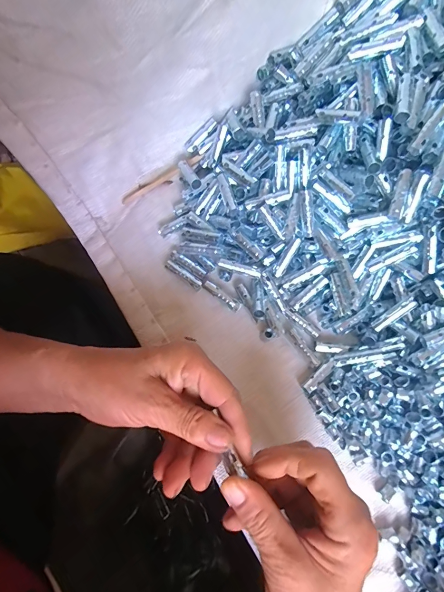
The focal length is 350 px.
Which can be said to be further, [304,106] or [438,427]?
[304,106]

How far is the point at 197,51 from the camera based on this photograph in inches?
10.53

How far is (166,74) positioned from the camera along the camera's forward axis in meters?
0.274

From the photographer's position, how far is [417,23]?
0.272 m

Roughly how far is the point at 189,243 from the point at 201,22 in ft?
0.532

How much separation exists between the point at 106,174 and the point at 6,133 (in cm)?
8.6

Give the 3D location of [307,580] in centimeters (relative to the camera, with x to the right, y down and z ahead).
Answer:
(4.6, 15.2, 18.5)

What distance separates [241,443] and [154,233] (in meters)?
0.209

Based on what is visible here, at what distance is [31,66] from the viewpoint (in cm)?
22.3

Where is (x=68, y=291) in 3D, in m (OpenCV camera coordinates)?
(-0.192, -0.006, 0.432)

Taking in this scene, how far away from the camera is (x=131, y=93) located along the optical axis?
10.87 inches

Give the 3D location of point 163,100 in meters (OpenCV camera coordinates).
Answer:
(-0.051, -0.168, 0.298)

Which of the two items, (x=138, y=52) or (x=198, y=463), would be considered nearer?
(x=198, y=463)

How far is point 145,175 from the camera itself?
35.1 centimetres

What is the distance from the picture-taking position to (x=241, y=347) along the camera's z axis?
1.023ft

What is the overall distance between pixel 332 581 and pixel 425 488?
0.450ft

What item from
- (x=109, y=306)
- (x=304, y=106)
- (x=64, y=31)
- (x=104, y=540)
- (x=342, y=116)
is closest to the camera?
(x=64, y=31)

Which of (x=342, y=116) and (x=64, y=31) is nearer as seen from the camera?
(x=64, y=31)

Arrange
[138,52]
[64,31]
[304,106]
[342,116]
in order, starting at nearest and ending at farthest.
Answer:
1. [64,31]
2. [138,52]
3. [342,116]
4. [304,106]

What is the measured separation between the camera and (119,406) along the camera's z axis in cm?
21.3

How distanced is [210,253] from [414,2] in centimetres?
25.2

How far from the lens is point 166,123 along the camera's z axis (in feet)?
1.062

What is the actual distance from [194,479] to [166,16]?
296 millimetres
